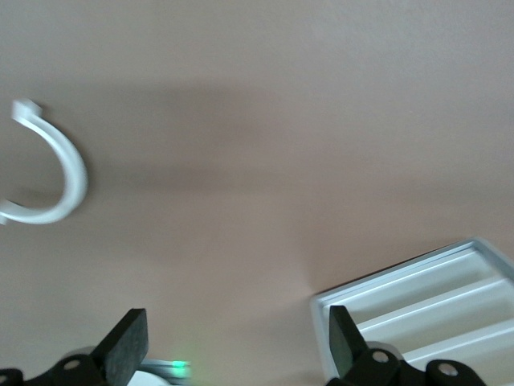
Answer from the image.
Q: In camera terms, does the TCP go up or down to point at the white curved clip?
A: up
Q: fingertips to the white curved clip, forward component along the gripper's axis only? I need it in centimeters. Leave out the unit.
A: 25.4
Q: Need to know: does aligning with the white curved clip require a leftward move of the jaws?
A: yes
